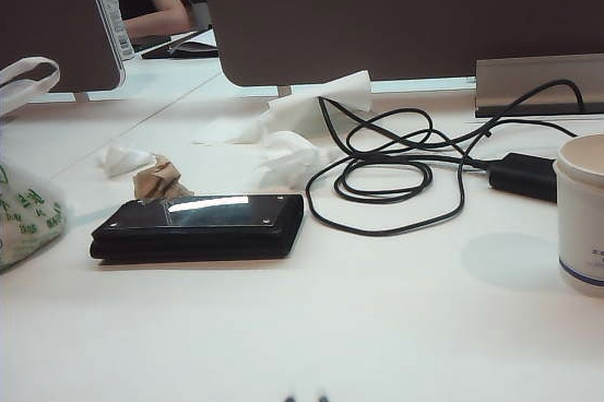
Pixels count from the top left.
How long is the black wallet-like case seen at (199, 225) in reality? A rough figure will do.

Approx. 182 millimetres

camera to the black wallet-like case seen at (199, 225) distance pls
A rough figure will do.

Approx. 428 millimetres

